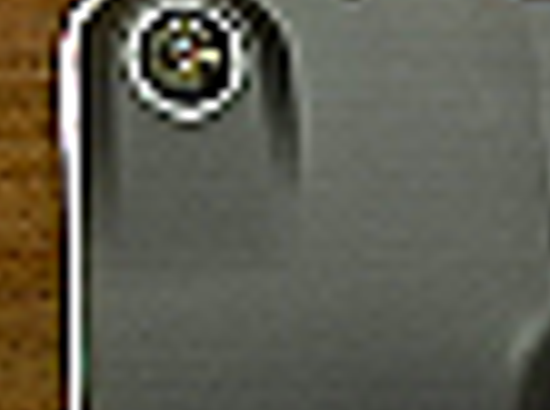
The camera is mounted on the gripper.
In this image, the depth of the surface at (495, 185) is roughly 434mm.
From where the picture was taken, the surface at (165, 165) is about 432mm away.
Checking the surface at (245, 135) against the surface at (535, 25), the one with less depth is the surface at (245, 135).
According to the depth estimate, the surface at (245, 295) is 417mm from the camera.
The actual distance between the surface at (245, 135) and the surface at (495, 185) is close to 121mm.
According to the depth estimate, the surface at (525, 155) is 439mm from the camera.
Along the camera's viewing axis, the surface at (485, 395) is 399mm out.
